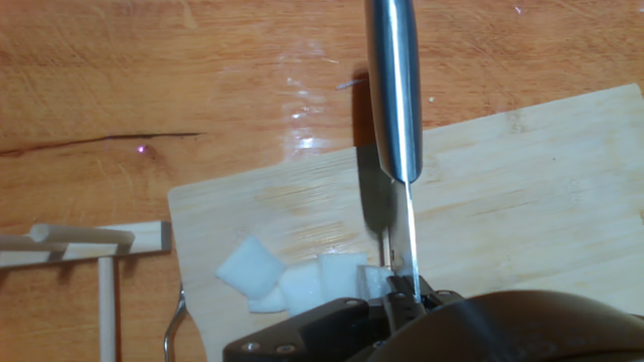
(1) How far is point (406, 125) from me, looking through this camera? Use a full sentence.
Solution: The z-distance from the camera to point (406, 125) is 188mm.
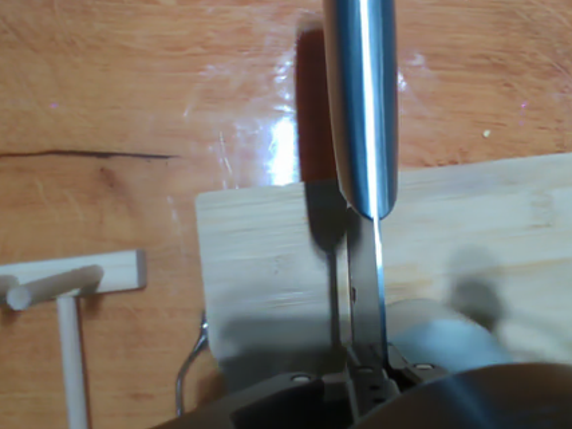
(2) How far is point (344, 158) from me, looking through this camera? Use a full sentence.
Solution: The z-distance from the camera to point (344, 158) is 181mm.
